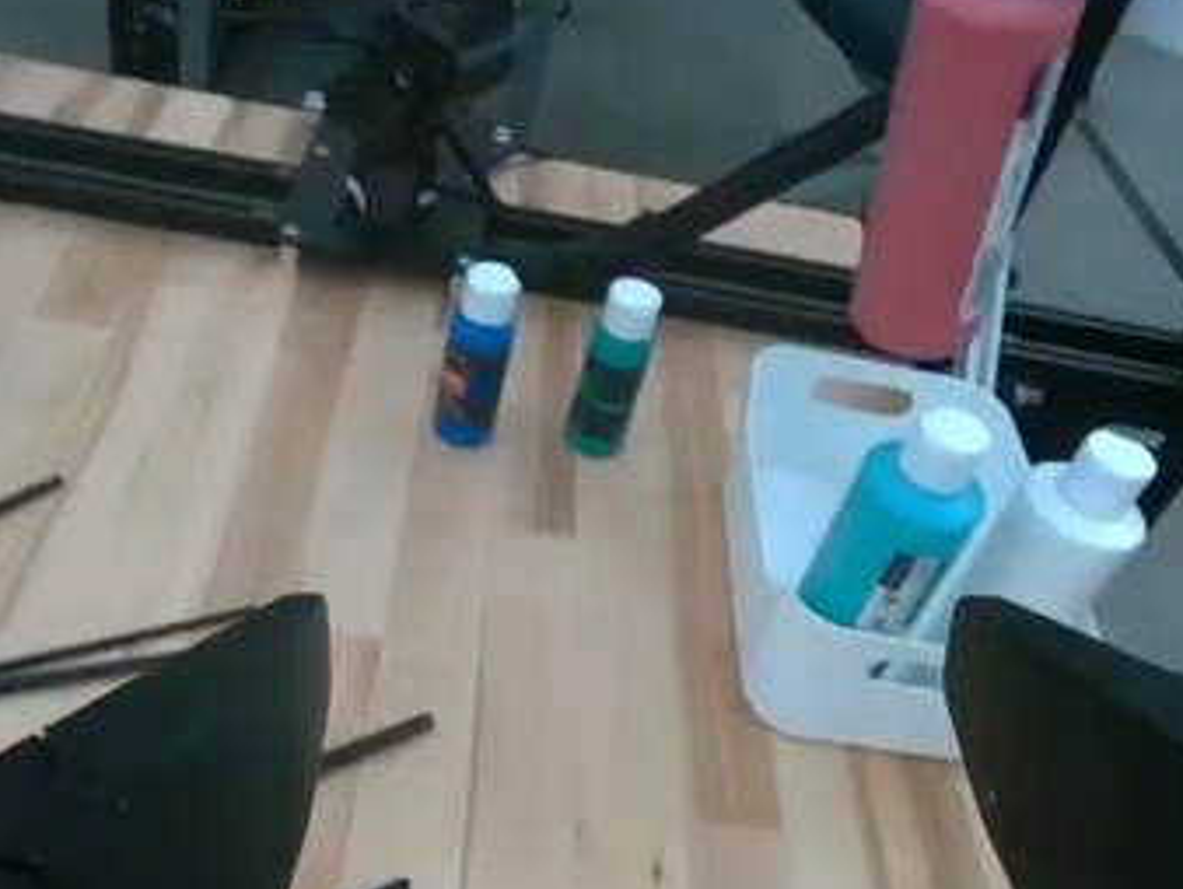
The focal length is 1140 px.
If the red bottle at pixel (992, 8) and the tall dark teal bottle at pixel (617, 351) exchange spots in this image, where does the tall dark teal bottle at pixel (617, 351) sit relative to the red bottle at pixel (992, 8), right or left?
Answer: Right
Which side edge of the image is the tall dark teal bottle at pixel (617, 351) not nearer to than the red bottle at pixel (992, 8), right or left?
Answer: Right
